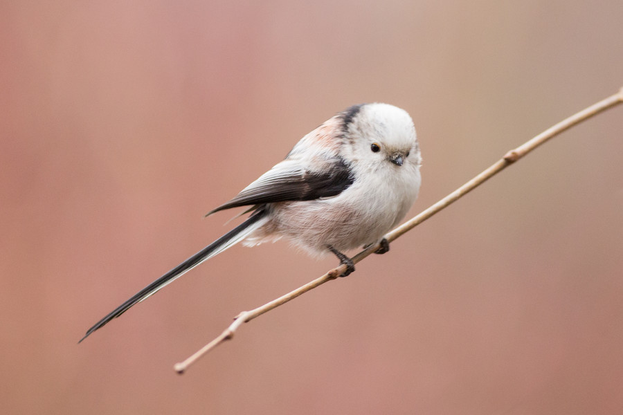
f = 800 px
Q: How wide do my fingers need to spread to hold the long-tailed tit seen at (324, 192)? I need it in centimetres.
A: 4.8
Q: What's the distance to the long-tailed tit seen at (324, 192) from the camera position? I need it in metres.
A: 0.285
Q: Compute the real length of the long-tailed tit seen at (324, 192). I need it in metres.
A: 0.135
